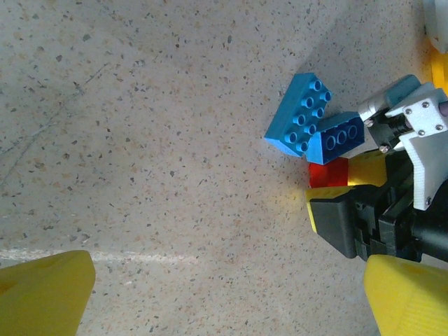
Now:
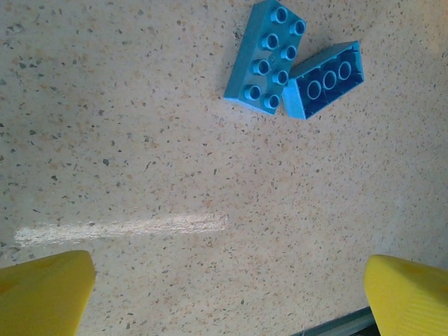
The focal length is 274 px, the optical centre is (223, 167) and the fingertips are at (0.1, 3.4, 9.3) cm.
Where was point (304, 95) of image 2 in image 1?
[323, 146]
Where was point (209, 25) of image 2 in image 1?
[264, 83]
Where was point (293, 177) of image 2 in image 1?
[302, 212]
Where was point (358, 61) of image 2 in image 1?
[362, 127]
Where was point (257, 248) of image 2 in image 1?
[266, 272]
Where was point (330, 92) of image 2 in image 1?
[341, 146]
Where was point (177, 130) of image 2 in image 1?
[227, 157]
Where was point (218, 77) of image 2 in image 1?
[262, 121]
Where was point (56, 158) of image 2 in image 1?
[138, 163]
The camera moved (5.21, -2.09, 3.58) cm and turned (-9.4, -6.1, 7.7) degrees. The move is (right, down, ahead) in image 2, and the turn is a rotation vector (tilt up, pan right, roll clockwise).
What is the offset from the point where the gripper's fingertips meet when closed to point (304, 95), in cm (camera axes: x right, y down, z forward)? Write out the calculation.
In image 1: (323, 146)
Lens distortion: small
Corrected for the turn = (323, 146) rotated by (9.4, 6.1, -7.7) degrees = (354, 81)
Parallax in x = 354 - 304 = 50 px
Pixels from centre = 354 - 223 = 131 px
Depth = (focal length · move right - pixels from centre · move ahead) / parallax = (274 · 5.21 - 131 · 3.58) / 50 = (1427.54 - 468.98) / 50 = 958.56 / 50 = 19.2 cm
Right of the camera = (x - centre x) · depth / focal length = (304 - 223) · 19.2 / 274 = 5.7 cm
Down from the camera = (y - centre y) · depth / focal length = (95 - 167) · 19.2 / 274 = -5.0 cm
From the fingertips = (right, down, depth) - fingertips = (5.7, -5.0, 19.2) - (0.1, 3.4, 9.3) = (5.6, -8.4, 9.9) cm
Between the fingers? no
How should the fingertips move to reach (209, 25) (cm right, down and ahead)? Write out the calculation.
In image 1: (264, 83)
Lens distortion: small
Corrected for the turn = (264, 83) rotated by (9.4, 6.1, -7.7) degrees = (282, 21)
Parallax in x = 282 - 209 = 73 px
Pixels from centre = 282 - 223 = 59 px
Depth = (focal length · move right - pixels from centre · move ahead) / parallax = (274 · 5.21 - 59 · 3.58) / 73 = (1427.54 - 211.22) / 73 = 1216.32 / 73 = 16.7 cm
Right of the camera ≈ -0.9 cm
Down from the camera ≈ -8.8 cm
From the fingertips = (right, down, depth) - fingertips = (-0.9, -8.8, 16.7) - (0.1, 3.4, 9.3) = (-1.0, -12.2, 7.4) cm
Between the fingers? no
